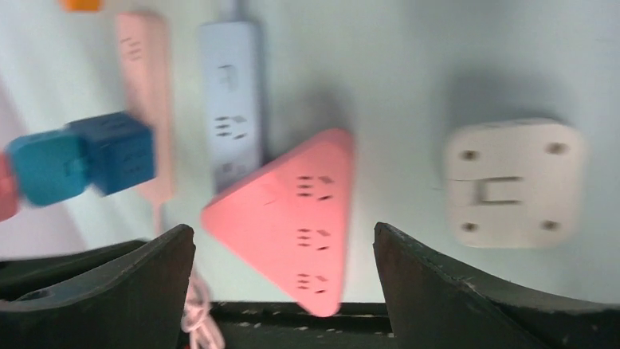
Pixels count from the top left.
Input: Setting something down next to the white plug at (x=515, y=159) but not between the blue cube socket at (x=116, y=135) and the white plug, which side of the white plug should it go, right or left?
Output: Right.
Input: In the camera view, does sliding the coral triangular power strip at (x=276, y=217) toward the white plug mean moving it right or left?
Output: Right.
Input: With zero at the image's left edge, would a horizontal ruler reading at the blue cube socket exceed one at the coral triangular power strip?
Output: No.
